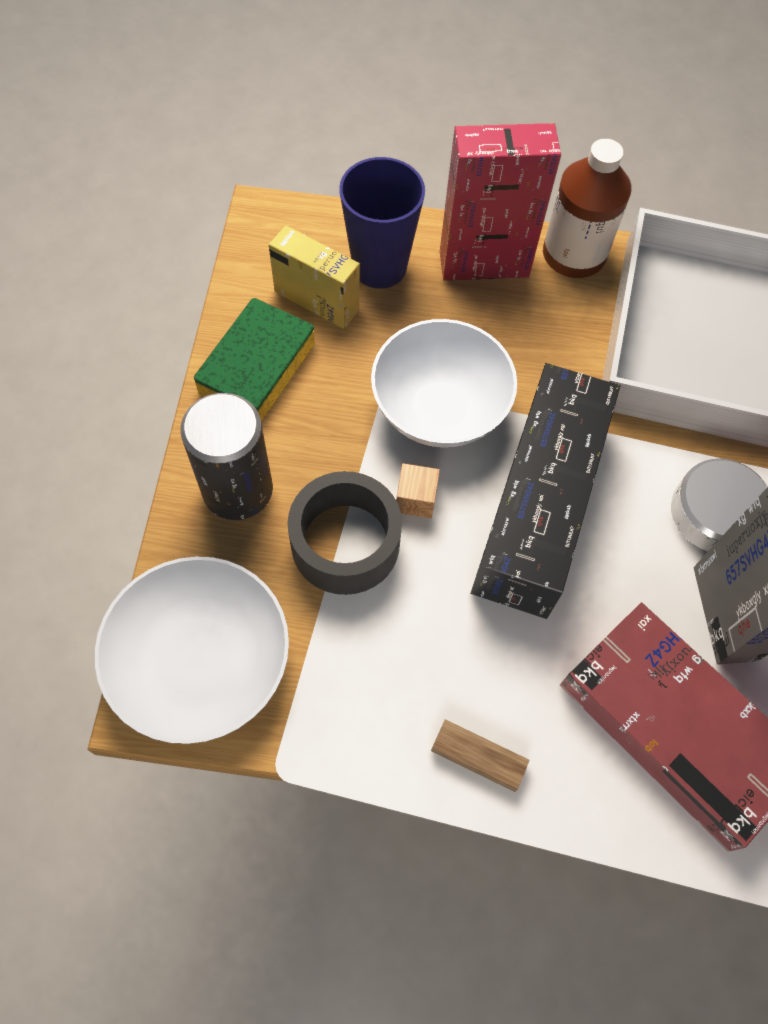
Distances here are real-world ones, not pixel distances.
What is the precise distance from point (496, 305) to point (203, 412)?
1.182ft

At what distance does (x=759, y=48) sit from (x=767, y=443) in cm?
178.1

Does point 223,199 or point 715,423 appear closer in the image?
point 715,423

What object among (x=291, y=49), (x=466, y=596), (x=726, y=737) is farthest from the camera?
(x=291, y=49)

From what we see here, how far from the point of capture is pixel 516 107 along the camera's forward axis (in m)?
2.114

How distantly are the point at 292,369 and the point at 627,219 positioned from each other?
4.392 feet

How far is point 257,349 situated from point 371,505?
196 mm

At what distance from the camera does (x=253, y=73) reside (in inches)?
84.12

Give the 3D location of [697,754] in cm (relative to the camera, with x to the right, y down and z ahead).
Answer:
(24.9, 19.3, 72.9)

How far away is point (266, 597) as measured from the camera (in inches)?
30.84

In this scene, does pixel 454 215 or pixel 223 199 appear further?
pixel 223 199

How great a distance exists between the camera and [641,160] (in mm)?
2055

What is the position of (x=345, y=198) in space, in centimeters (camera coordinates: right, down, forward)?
(-3.7, -30.4, 88.9)

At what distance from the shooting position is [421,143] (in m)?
2.059

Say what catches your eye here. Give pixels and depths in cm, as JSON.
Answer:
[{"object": "can", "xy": [713, 499], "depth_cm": 82.7}, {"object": "box", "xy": [679, 724], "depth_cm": 73.8}]

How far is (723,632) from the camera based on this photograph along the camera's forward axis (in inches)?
30.70

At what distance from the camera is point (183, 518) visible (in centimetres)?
84.5

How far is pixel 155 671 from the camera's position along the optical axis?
781mm
